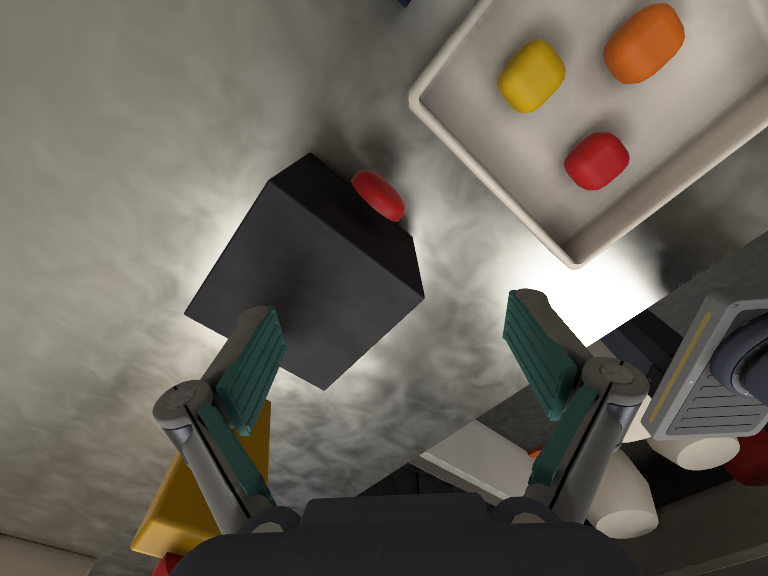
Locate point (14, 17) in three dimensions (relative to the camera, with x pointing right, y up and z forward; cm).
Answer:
(-30.6, 22.4, 25.9)

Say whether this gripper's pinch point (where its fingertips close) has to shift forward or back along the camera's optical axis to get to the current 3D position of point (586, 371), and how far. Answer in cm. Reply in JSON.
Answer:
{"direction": "back", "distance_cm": 4.9}

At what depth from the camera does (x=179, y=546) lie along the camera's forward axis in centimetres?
11.2

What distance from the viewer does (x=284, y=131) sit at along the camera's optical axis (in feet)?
0.991

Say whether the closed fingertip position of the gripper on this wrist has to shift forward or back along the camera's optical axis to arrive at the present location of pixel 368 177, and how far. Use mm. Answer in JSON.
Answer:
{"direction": "forward", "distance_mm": 108}

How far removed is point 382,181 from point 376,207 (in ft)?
0.083

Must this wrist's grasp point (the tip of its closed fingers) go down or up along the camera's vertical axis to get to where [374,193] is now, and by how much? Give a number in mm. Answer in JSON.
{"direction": "up", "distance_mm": 86}

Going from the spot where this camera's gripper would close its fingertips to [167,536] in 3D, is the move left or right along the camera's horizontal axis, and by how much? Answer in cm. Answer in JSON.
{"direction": "left", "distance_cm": 8.0}

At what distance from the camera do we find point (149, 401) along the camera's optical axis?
50.1cm

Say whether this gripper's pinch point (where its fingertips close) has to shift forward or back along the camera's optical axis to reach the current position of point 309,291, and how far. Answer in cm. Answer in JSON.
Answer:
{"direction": "forward", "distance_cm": 10.7}

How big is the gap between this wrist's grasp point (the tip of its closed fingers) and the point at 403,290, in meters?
0.107

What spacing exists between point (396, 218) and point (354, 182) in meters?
0.044

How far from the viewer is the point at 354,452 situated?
570 mm

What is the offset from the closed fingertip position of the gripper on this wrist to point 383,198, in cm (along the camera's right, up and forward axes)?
(-0.4, 8.3, 10.6)

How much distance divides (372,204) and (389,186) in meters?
0.026

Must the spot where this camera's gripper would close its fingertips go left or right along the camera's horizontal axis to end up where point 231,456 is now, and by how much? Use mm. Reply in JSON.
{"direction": "left", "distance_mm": 40}

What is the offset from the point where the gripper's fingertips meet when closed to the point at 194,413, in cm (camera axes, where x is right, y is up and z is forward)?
(-5.6, -2.1, -4.9)

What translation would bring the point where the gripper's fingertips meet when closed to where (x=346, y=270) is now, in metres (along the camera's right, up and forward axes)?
(-0.031, 0.027, 0.097)

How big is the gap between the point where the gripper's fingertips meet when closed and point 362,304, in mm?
115

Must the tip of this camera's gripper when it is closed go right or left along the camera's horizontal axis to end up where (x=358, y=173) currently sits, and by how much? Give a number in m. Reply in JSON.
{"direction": "left", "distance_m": 0.024}
